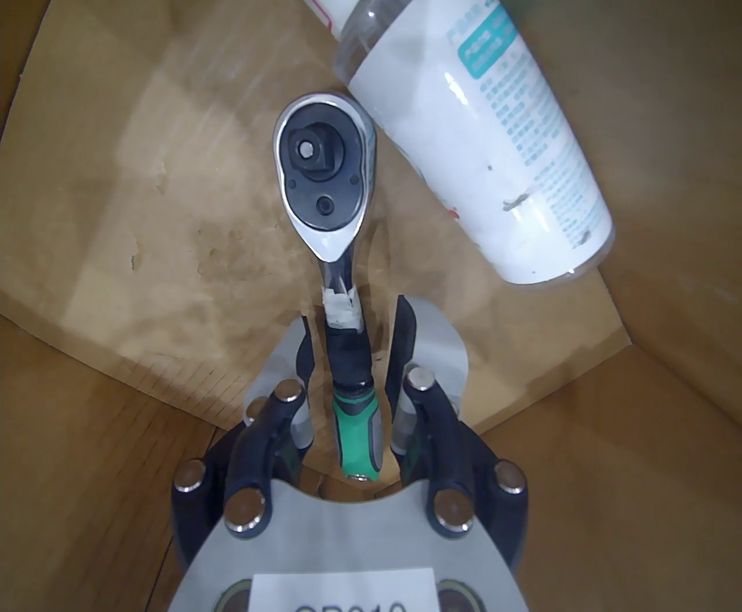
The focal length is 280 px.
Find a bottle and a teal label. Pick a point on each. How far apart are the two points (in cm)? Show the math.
Bottle: pixel (447, 77), depth ≈ 5.9 cm
Teal label: pixel (495, 35), depth ≈ 5.6 cm
Difference in the image plane ≈ 1.4 cm
Depth difference = 5.9 − 5.6 = 0.3 cm
Distance = √(difference in the image plane² + depth difference²) = √(1.4² + 0.3²) = 1.4 cm
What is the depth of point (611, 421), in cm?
14.8
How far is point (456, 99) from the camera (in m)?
0.062
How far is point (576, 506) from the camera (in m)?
0.137
